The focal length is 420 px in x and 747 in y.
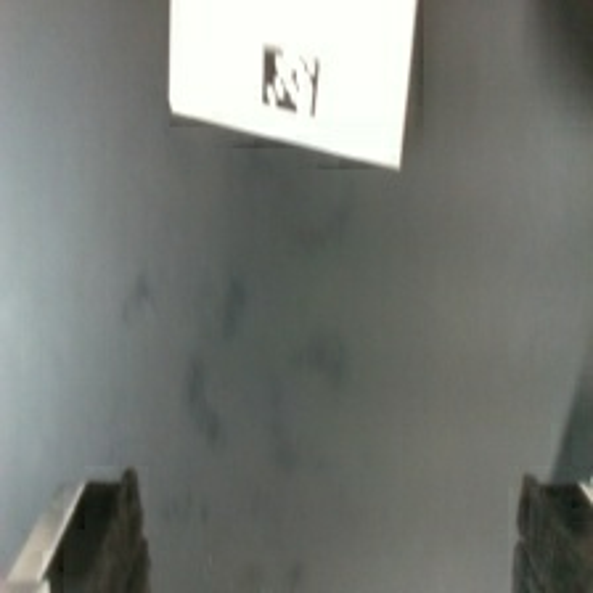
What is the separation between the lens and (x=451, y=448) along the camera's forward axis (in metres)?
0.188

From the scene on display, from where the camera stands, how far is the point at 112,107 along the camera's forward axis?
16.3 centimetres

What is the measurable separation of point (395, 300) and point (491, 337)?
0.043 meters

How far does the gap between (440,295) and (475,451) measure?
45mm

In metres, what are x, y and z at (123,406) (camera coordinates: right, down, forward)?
(-0.076, 0.028, 0.180)

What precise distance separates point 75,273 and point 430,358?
15.0 centimetres

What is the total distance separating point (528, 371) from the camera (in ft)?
0.604

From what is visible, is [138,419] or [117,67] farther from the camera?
[138,419]

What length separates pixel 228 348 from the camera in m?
0.178

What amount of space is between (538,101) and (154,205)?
155 mm

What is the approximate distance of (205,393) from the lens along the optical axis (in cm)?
18.0

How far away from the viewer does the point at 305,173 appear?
0.554 ft

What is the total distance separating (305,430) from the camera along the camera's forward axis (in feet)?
0.605

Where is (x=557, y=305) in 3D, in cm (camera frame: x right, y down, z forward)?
(11.0, 0.3, 18.0)

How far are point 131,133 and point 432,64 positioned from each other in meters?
0.119

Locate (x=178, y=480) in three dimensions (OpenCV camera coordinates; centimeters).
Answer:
(-5.4, 4.7, 18.6)

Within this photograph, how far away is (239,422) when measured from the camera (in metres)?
0.183

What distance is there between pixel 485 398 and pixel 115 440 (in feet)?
0.533

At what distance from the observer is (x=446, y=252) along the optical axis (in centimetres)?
17.5

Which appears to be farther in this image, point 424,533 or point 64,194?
point 424,533
